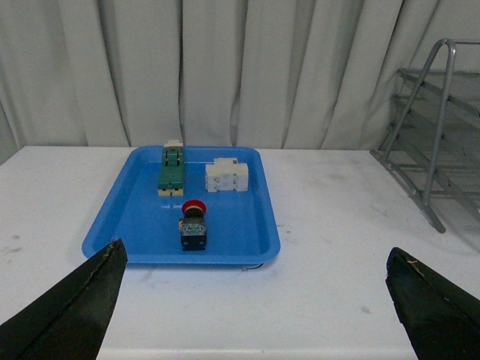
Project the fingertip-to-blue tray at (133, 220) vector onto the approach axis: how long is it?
337 mm.
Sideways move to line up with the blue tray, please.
150 mm left.
